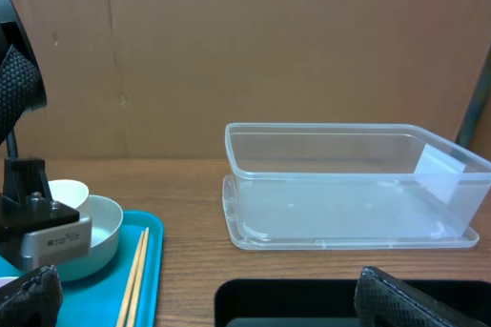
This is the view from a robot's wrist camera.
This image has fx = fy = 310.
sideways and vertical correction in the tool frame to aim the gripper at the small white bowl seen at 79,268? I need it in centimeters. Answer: 13.5 centimeters to the left, then 15.9 centimeters down.
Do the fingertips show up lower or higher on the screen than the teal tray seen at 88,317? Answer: Higher.
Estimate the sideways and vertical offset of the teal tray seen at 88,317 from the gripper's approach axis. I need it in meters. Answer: 0.114 meters to the left, then 0.179 meters down.
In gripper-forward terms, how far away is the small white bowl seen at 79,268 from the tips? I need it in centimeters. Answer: Approximately 17.8 centimeters.
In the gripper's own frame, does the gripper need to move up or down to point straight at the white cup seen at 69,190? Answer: Down.
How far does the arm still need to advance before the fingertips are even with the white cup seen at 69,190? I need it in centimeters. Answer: Approximately 22.2 centimeters.
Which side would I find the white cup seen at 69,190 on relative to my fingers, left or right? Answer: Left.
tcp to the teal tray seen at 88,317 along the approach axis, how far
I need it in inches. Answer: Approximately 5.3 inches.
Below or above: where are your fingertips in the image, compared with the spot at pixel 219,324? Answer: Above.
